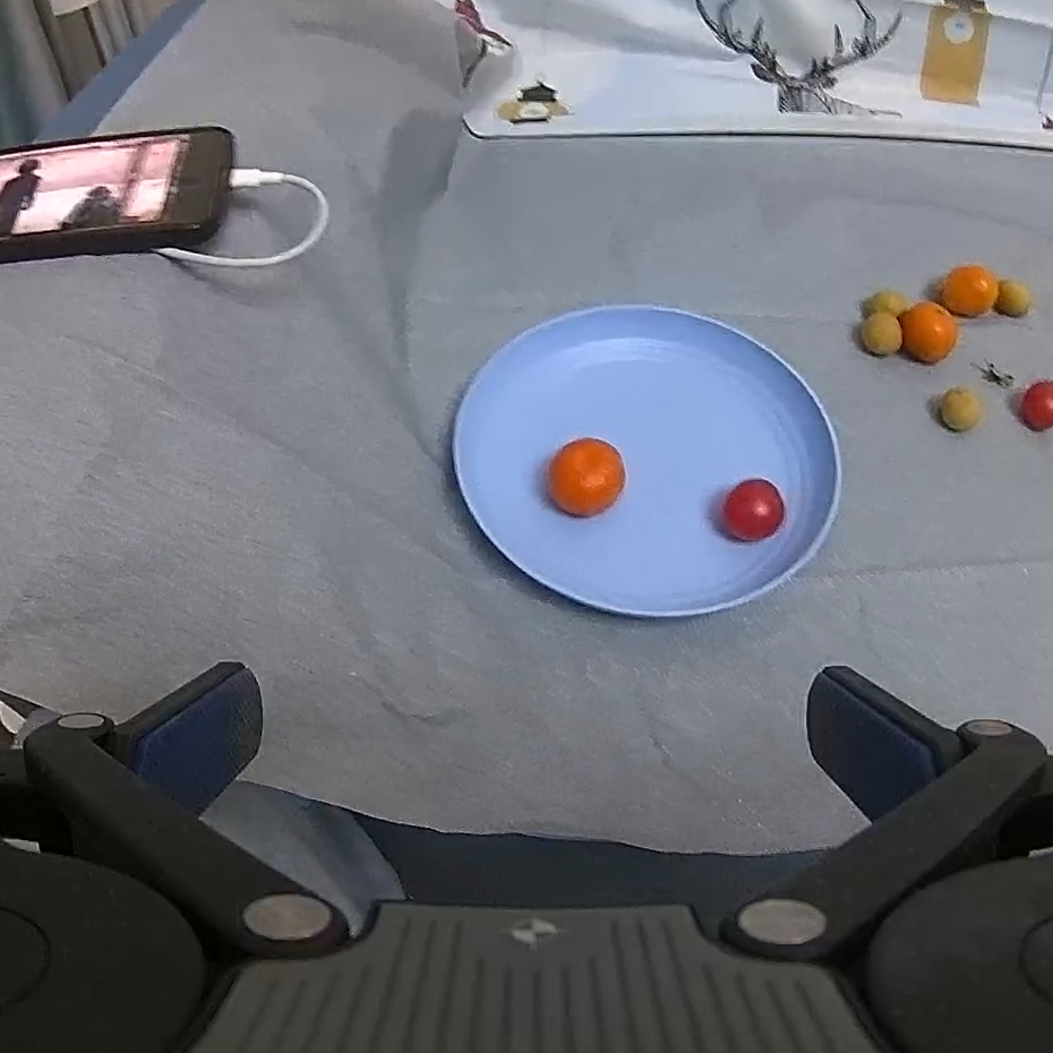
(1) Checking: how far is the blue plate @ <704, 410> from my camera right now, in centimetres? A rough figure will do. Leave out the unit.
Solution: 46
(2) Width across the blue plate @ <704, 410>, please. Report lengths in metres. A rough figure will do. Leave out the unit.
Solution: 0.20
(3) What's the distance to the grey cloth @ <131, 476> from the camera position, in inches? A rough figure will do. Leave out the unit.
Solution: 11
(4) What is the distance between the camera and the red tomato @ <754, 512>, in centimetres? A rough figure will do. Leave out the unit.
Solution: 40
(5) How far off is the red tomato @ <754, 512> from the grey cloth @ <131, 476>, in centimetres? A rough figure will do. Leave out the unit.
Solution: 28
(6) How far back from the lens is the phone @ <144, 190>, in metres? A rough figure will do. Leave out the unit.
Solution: 0.33
